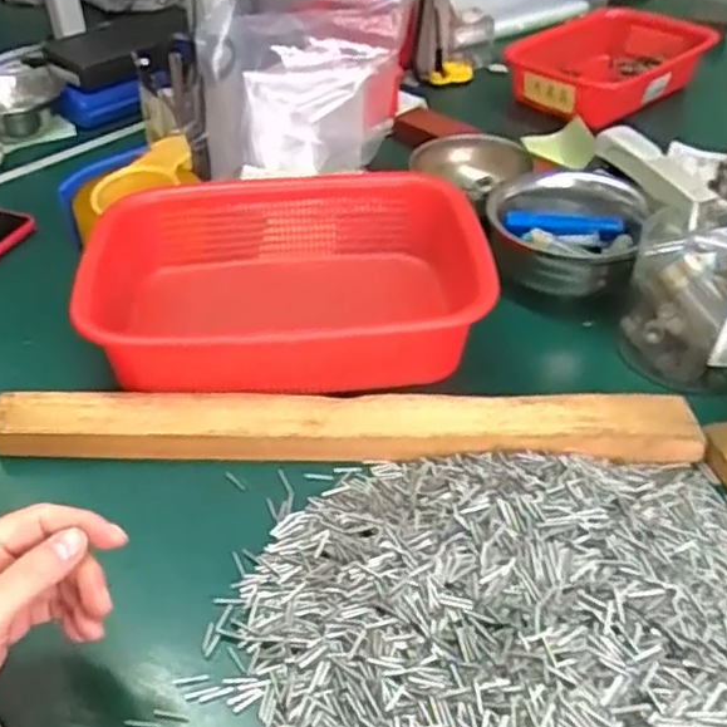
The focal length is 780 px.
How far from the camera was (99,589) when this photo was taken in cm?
34.1

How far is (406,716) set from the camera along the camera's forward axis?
364 mm

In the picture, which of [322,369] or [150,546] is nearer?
[150,546]

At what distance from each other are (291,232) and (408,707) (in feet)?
1.351

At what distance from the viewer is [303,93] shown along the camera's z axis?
0.706m

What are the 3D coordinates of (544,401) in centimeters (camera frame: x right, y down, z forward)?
(11.4, 2.5, 51.8)

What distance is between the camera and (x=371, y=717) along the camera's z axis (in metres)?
0.367

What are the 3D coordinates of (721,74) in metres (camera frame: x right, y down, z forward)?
(0.453, -0.369, 1.060)

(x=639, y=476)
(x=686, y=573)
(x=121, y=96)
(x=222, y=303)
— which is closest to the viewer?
(x=686, y=573)

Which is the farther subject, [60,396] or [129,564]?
[60,396]

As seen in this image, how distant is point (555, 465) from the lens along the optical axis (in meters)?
0.482

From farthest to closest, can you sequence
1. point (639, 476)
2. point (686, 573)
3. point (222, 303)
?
point (222, 303) → point (639, 476) → point (686, 573)

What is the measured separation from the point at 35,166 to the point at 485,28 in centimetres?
56.6

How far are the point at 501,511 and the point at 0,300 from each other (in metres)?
0.448

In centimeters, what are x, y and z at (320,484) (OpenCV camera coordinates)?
(-2.8, 7.6, 48.9)

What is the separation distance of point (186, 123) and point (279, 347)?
34.9 centimetres

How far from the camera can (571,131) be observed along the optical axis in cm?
85.7

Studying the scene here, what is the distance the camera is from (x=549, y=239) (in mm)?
631

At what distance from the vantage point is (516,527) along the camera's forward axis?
0.432m

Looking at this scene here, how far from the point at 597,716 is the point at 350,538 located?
15.2 cm

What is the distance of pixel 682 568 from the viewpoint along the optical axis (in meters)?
0.423

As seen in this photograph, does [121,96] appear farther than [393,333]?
Yes

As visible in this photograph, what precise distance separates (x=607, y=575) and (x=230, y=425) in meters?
0.238
